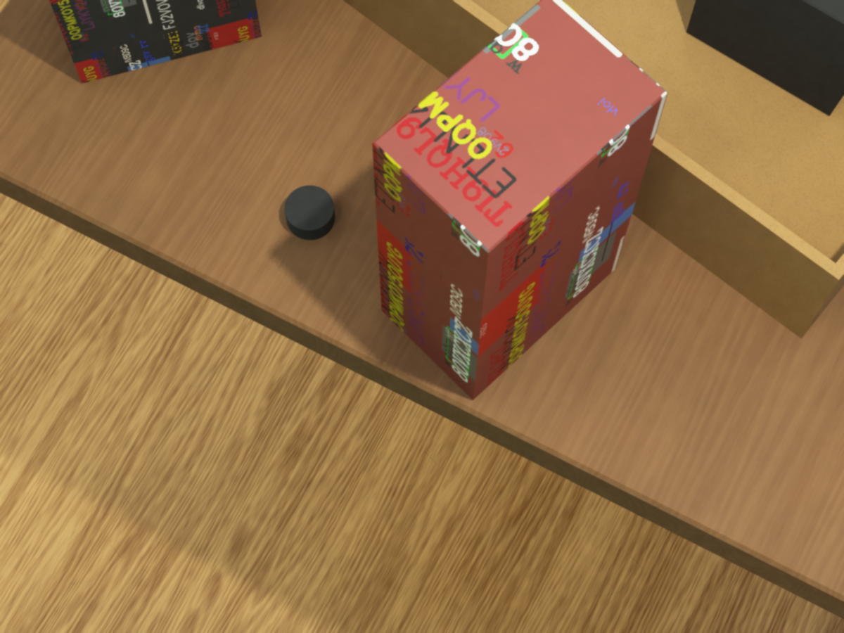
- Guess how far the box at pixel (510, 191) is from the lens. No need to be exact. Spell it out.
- Sixty-one centimetres
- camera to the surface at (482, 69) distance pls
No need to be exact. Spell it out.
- Sixty-three centimetres
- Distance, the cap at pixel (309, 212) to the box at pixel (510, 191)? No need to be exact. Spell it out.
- Twenty centimetres
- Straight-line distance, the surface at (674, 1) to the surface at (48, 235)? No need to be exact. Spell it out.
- Ninety-four centimetres
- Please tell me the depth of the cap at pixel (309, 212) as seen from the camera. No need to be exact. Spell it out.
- Seventy-nine centimetres
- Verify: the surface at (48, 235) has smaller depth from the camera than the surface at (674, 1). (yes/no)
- No
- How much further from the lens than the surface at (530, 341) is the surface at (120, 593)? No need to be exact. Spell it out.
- Seventy-three centimetres
